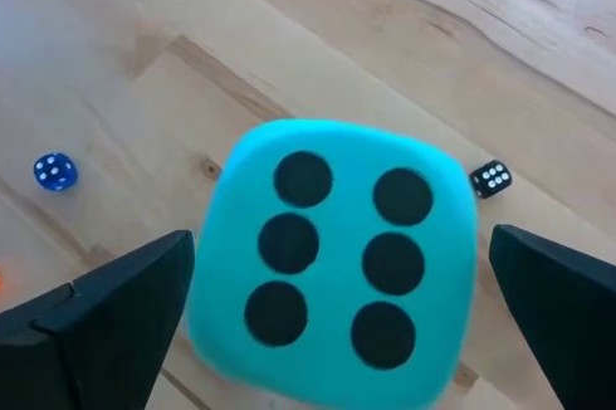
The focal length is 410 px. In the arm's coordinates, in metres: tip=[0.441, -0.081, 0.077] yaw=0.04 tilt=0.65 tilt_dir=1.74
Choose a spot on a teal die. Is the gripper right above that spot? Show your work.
Teal die: at (335, 259)
Spot straight below the gripper: (353, 251)
Gap right in the picture: about -0.005 m
Gap up in the picture: about -0.002 m
Picture right, in the arm's axes = (cos(yaw), sin(yaw)) = (cos(0.04), sin(0.04)) = (0.999, 0.040)
Picture up, in the arm's axes = (-sin(yaw), cos(yaw)) = (-0.040, 0.999)
Move = gap right * picture right + gap up * picture up = -0.005 * (0.999, 0.040) + (-0.002) * (-0.040, 0.999) = (-0.005, -0.002) m
Target = tip + move = (0.441, -0.081) + (-0.005, -0.002) = (0.436, -0.083) m
Distance to move = sqrt((-0.005)^2 + (-0.002)^2) = 0.005 m
Lined up (within 0.02 m)? 0.005 < 0.02, so yes
